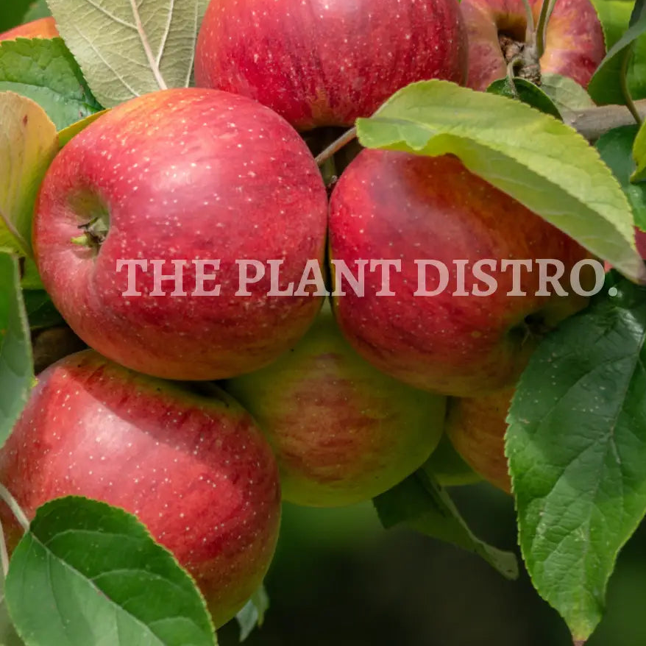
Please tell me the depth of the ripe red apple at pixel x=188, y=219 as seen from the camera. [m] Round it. 0.40 meters
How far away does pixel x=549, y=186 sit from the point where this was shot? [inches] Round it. 15 inches
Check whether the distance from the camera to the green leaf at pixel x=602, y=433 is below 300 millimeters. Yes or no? no
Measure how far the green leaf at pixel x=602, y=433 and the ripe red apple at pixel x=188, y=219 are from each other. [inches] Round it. 5 inches
